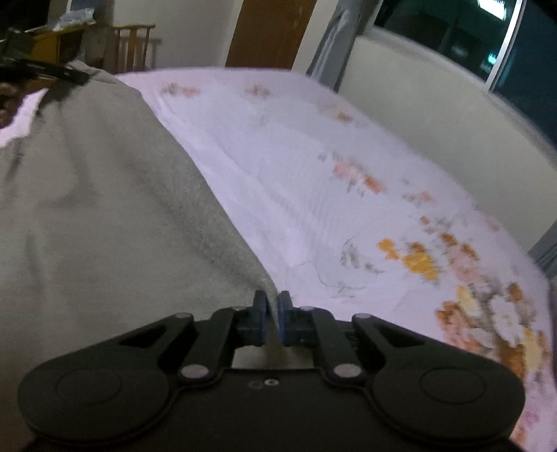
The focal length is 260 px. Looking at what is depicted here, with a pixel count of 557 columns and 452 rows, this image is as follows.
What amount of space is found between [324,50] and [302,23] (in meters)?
0.436

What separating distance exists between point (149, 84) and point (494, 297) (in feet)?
3.215

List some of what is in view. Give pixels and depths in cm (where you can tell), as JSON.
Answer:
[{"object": "wooden door", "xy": [267, 31], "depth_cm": 154.8}, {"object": "grey pants", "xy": [104, 209]}, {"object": "chair", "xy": [132, 45], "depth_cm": 130.5}, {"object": "pink floral bed", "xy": [313, 156], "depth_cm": 49.0}]

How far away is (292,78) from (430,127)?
0.778 m

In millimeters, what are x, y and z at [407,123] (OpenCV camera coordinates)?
(729, -634, 1194)

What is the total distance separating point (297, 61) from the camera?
1.511 metres

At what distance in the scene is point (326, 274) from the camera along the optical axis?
293 millimetres

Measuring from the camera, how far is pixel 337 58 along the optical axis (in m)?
1.233

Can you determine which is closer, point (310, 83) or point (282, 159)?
point (282, 159)

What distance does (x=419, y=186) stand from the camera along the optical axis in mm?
570

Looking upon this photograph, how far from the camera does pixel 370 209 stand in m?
0.418

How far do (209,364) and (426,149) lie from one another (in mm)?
1481

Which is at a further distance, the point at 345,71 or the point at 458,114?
the point at 345,71

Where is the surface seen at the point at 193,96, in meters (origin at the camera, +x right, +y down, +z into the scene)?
(-0.212, -0.372, 0.578)

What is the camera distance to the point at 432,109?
3.501 feet

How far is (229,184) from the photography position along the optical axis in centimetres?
35.5

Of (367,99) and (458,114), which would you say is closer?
(458,114)

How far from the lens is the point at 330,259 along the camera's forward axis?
310 mm
